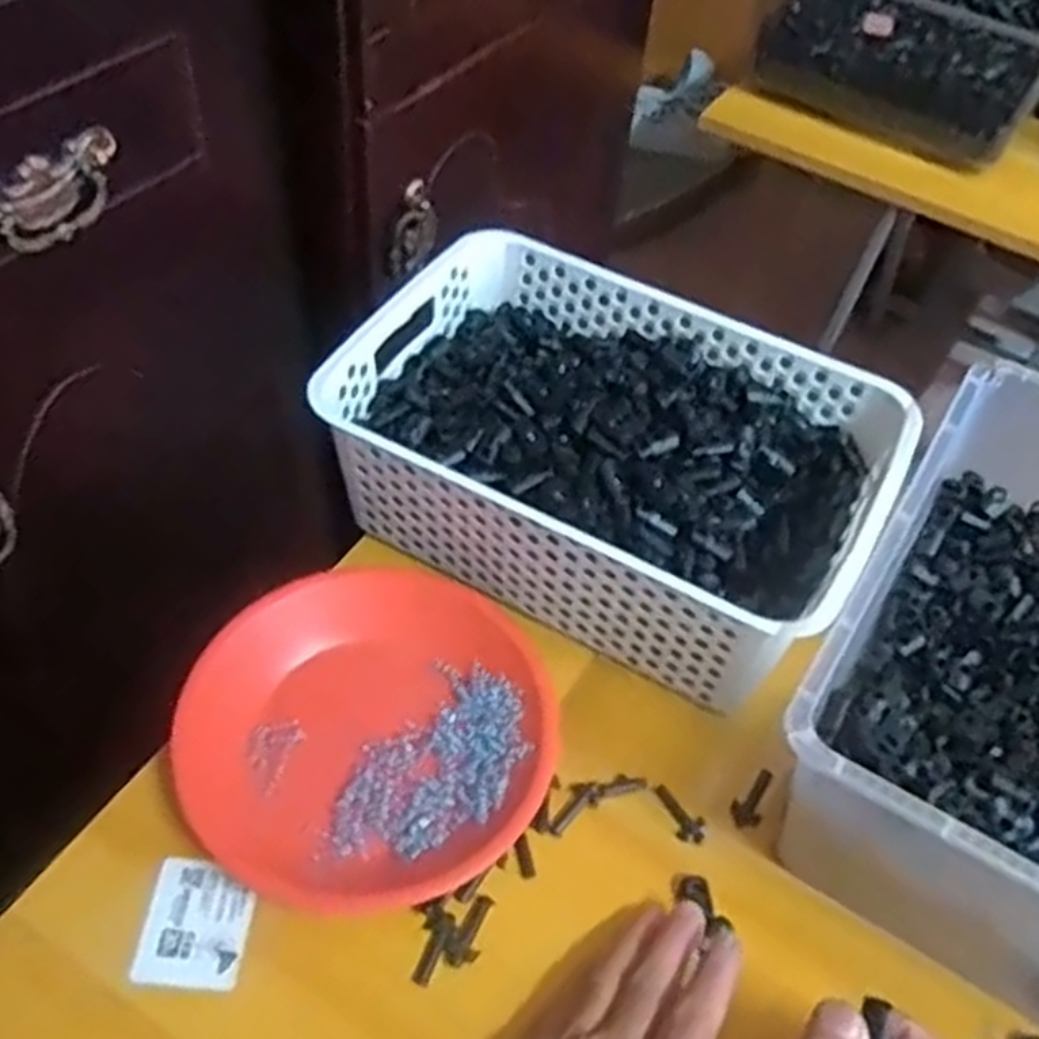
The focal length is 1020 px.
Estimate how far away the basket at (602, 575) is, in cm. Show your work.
Opposite edges: (351, 333), (853, 588)
Real span ≈ 33.7 cm
Span in pixels = √((853 − 351)² + (588 − 333)²) = 563 px
Distance = focal length × real span ÷ span in pixels = 1020 × 33.7 ÷ 563 = 61.1 cm
